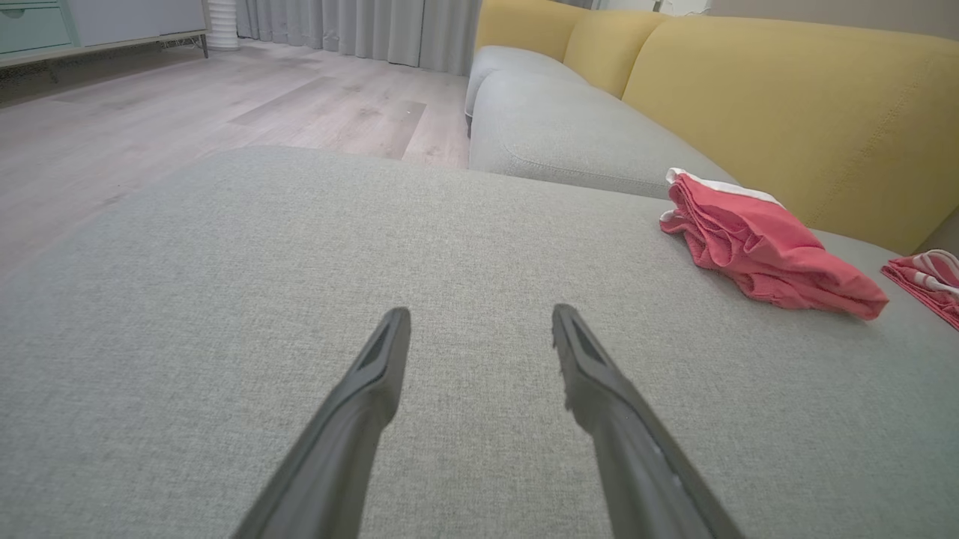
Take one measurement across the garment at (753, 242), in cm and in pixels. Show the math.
Physical size: about 20.7 cm
Opposite edges: (669, 191), (875, 318)
Size in pixels = sqrt((875 - 669)^2 + (318 - 191)^2) = 242 px
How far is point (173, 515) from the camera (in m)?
0.142
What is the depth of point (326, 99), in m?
1.997
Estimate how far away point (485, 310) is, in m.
0.249
